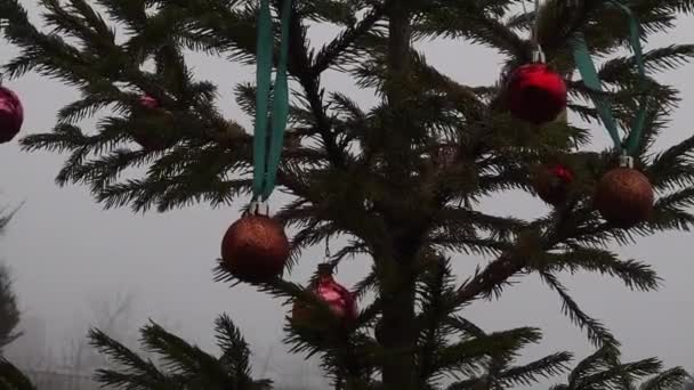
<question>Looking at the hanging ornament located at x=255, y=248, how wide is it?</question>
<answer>About 5.8 cm, judging by the image.</answer>
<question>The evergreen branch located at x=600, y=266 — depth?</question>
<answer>I'd estimate 119.6 cm.</answer>
